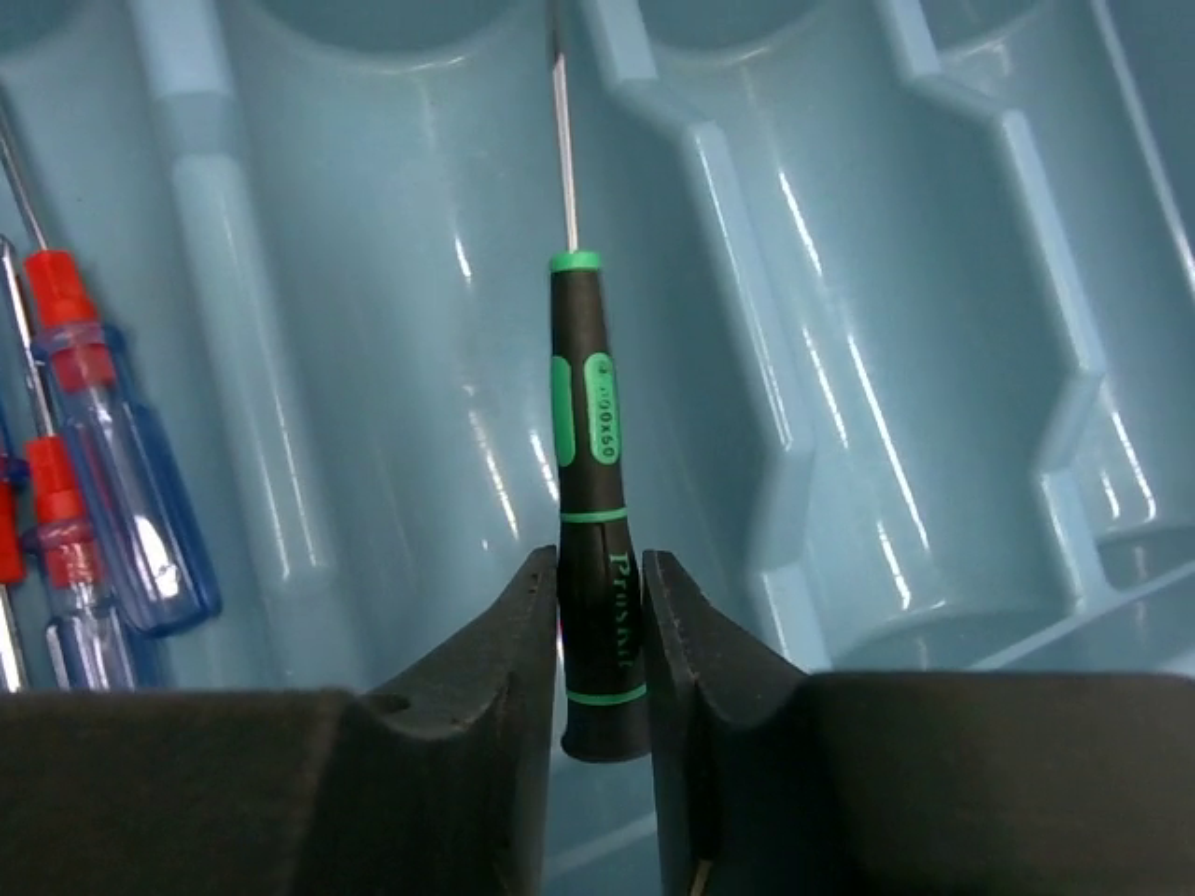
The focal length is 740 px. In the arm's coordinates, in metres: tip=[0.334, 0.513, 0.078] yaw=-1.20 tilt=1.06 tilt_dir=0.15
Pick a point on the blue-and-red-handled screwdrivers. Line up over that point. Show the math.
Blue-and-red-handled screwdrivers: at (103, 469)
Going straight down, the gripper lands at: (596, 568)
Offset right in the image ≈ -0.103 m
Offset up in the image ≈ 0.025 m
Image right, in the arm's axes = (cos(yaw), sin(yaw)) = (cos(-1.20), sin(-1.20)) = (0.362, -0.932)
Image up, in the arm's axes = (-sin(yaw), cos(yaw)) = (0.932, 0.362)
Move = offset right × image right + offset up × image up = -0.103 × (0.362, -0.932) + 0.025 × (0.932, 0.362) = (-0.014, 0.105) m
Target = tip + move = (0.334, 0.513) + (-0.014, 0.105) = (0.320, 0.618) m
Distance to move = √((-0.014)² + 0.105²) = 0.106 m
Lined up before the move (within 0.02 m)? 0.106 ≥ 0.02, so no
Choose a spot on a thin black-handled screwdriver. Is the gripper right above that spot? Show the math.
Thin black-handled screwdriver: at (592, 469)
Going straight down, the gripper lands at: (596, 568)
Offset right in the image ≈ -0.007 m
Offset up in the image ≈ 0.018 m
Image right, in the arm's axes = (cos(yaw), sin(yaw)) = (cos(-1.20), sin(-1.20)) = (0.362, -0.932)
Image up, in the arm's axes = (-sin(yaw), cos(yaw)) = (0.932, 0.362)
Move = offset right × image right + offset up × image up = -0.007 × (0.362, -0.932) + 0.018 × (0.932, 0.362) = (0.014, 0.013) m
Target = tip + move = (0.334, 0.513) + (0.014, 0.013) = (0.348, 0.526) m
Distance to move = √(0.014² + 0.013²) = 0.019 m
Lined up (within 0.02 m)? 0.019 < 0.02, so yes
